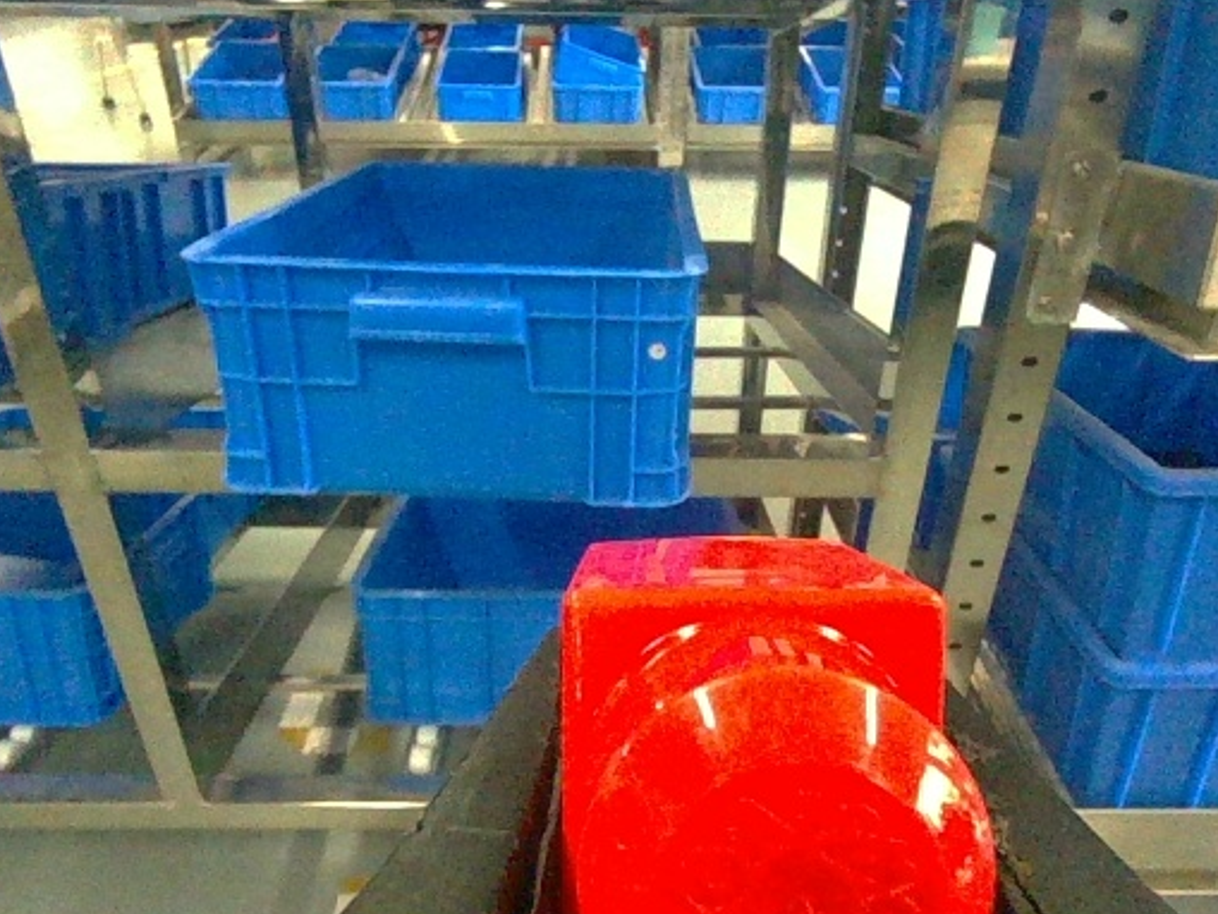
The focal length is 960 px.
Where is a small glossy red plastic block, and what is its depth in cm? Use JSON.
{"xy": [778, 841], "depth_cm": 6.3}
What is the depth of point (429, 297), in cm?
57.8
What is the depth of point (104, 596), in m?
0.82
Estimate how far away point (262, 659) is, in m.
1.18
